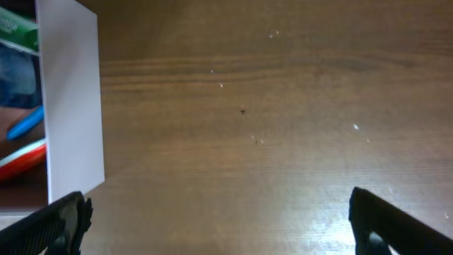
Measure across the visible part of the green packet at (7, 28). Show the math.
True span ≈ 2.3 cm
Opposite edges: (3, 40), (13, 12)
Span in the image = √((13 - 3)² + (40 - 12)²) = 30 px
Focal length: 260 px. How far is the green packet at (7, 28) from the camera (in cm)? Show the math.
Distance from the camera = focal length · true span / span in the image = 260 · 2.3 / 30 = 19.9 cm
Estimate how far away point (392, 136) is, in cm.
26.9
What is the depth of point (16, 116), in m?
0.30
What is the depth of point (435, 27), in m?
0.26
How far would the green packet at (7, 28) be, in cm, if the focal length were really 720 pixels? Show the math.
Distance from the camera = focal length · true span / span in the image = 720 · 2.3 / 30 = 55.2 cm
